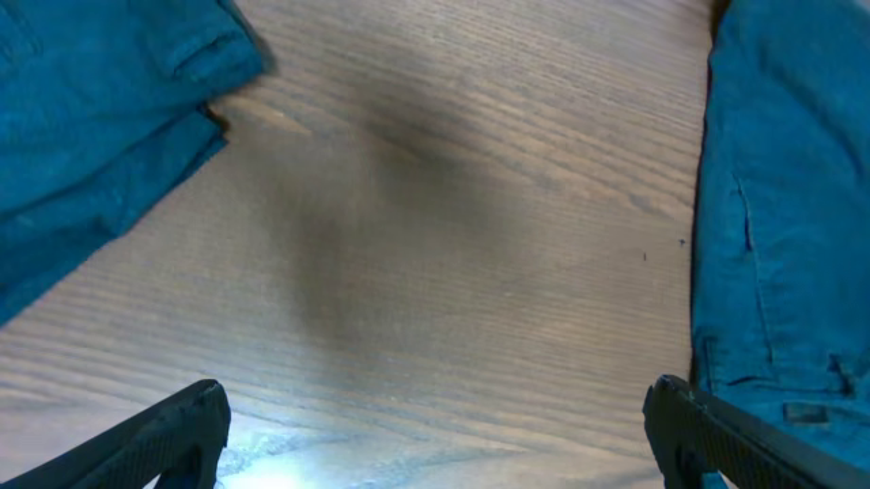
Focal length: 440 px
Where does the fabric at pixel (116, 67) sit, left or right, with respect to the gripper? In this image, the fabric at pixel (116, 67) sits on the gripper's left.
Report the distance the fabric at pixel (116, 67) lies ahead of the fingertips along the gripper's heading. The approach depth from the fingertips to the fabric at pixel (116, 67) is about 178 mm.
